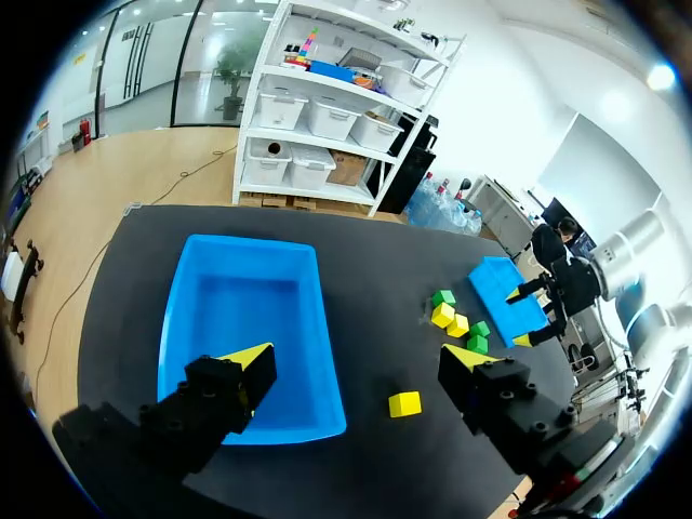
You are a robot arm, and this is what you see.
Give me the depth of the spot at (x=323, y=420).

7.5 in

Give me the depth of the spot at (x=208, y=258).

10.1 in

Give me the depth of the spot at (x=273, y=410).

8.0 in

Give me the depth of the spot at (x=351, y=229).

18.5 in

Give me the depth of the spot at (x=477, y=279).

20.0 in

Give me the depth of the spot at (x=341, y=108).

45.8 in

